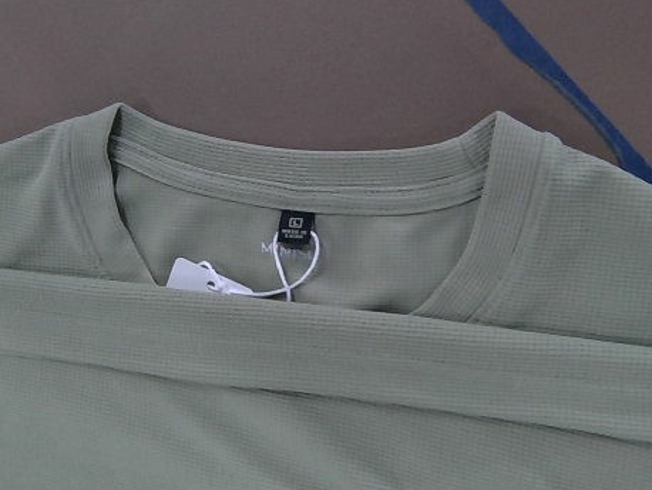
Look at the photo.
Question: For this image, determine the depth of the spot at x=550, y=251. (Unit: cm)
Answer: 27.2 cm.

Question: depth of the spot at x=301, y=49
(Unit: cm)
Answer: 28.1 cm.

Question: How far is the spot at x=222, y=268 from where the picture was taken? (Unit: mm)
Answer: 295 mm.

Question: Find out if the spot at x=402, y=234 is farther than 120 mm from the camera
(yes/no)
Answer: Yes.

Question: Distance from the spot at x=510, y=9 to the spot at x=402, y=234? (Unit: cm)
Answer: 9.9 cm.

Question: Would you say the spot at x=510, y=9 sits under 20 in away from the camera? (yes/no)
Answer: Yes.

